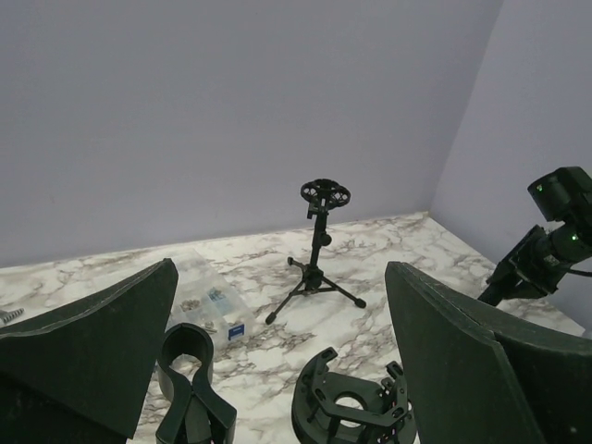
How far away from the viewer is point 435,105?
0.930m

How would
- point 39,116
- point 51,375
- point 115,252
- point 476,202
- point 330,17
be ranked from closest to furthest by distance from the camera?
point 51,375 → point 39,116 → point 330,17 → point 115,252 → point 476,202

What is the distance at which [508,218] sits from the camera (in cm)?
91.3

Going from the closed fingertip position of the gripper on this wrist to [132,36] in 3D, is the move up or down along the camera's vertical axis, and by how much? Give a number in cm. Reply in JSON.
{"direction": "up", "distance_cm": 32.5}

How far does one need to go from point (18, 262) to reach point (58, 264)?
0.234ft

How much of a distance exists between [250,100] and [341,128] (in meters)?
0.235

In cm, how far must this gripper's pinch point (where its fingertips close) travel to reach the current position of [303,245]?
72.3

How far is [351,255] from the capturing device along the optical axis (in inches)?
33.81

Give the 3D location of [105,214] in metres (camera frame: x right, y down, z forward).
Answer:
(-0.380, -0.024, 0.709)

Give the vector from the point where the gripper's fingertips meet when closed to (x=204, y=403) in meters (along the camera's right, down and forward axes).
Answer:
(-0.060, 0.106, 0.105)

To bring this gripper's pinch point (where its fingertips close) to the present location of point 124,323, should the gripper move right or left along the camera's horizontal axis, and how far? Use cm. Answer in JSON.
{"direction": "left", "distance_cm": 4.4}

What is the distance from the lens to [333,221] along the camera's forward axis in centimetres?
98.4

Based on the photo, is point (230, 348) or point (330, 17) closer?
point (230, 348)

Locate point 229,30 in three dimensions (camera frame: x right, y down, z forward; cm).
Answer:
(-12.1, -34.7, 63.6)

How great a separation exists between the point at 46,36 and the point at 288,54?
1.300 ft

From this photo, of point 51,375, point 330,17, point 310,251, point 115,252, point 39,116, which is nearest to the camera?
point 51,375

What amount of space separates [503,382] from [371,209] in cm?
98.0

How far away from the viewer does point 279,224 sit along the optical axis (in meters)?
0.912

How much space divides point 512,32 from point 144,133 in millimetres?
857

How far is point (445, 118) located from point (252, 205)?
57.0 cm

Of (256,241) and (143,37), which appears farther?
(256,241)

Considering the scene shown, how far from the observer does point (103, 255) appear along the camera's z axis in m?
0.735

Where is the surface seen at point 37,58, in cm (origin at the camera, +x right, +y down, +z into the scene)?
(-39.5, -25.3, 54.2)

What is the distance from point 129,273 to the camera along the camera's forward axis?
2.302 ft

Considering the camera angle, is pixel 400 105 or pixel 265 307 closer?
pixel 265 307

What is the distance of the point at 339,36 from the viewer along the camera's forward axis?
72.7 centimetres

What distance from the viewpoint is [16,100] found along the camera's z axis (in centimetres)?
55.7
